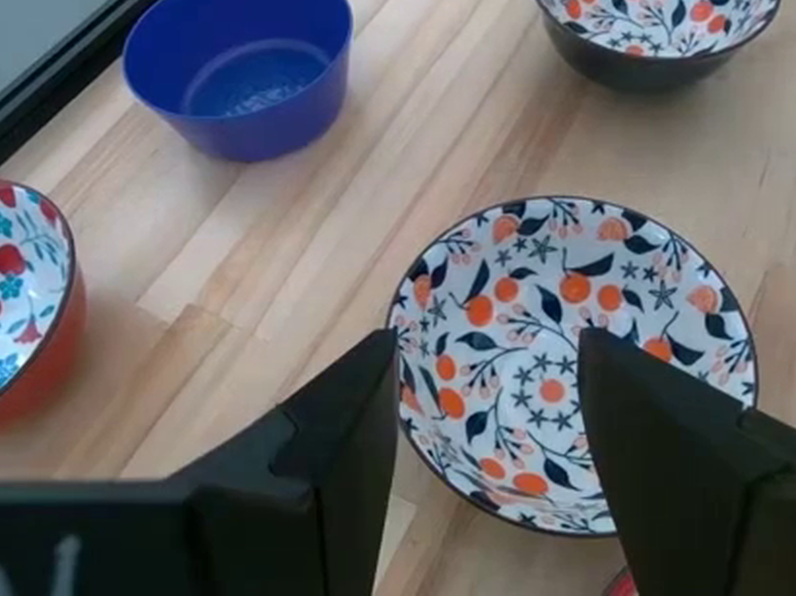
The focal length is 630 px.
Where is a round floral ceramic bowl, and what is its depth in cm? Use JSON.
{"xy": [550, 266], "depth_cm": 25.5}
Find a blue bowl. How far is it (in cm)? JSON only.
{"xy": [239, 43], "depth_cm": 37.3}
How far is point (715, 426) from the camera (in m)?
0.07
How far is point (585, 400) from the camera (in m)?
0.10
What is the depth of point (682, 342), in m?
0.23
